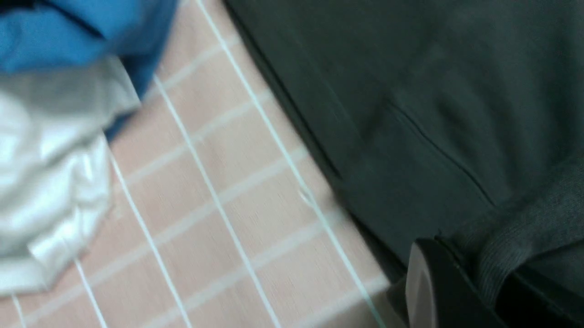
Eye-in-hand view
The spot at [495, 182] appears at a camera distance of 0.212m.
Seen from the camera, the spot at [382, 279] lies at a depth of 0.215m.
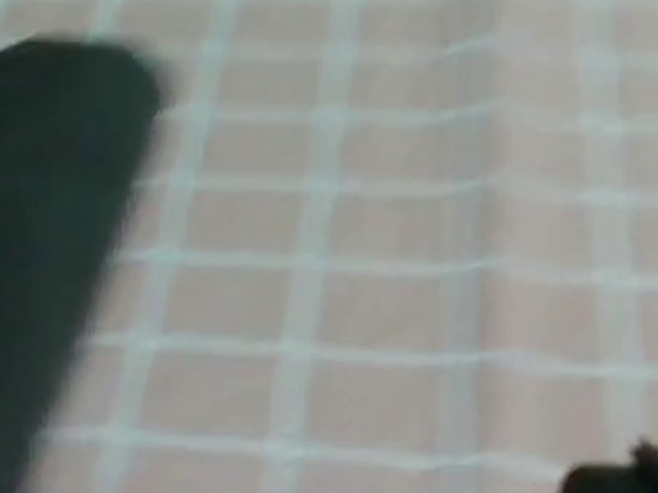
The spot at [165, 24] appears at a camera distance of 0.605m.
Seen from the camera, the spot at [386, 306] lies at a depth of 0.486m.
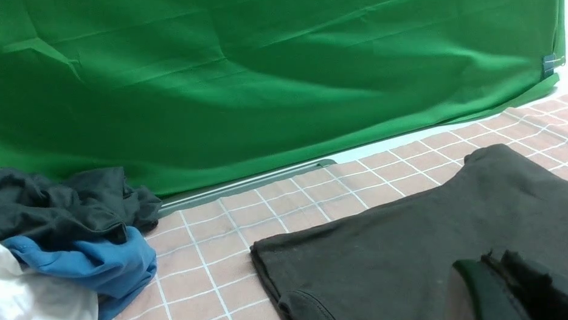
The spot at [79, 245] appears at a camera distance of 0.485m.
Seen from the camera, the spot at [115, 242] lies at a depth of 0.514m.
